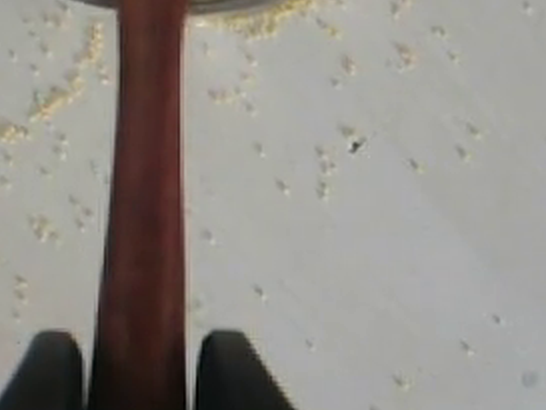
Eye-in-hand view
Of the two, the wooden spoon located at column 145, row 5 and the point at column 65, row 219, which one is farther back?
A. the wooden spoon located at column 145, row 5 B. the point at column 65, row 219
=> B
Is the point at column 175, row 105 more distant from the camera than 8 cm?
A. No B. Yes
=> B
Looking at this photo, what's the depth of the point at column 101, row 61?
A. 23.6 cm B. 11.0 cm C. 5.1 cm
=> A
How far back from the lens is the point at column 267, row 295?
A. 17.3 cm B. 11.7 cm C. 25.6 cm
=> C
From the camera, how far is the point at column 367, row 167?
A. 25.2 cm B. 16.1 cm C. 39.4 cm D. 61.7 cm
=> A
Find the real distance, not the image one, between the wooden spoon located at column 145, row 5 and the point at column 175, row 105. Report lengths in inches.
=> 0.5 in.
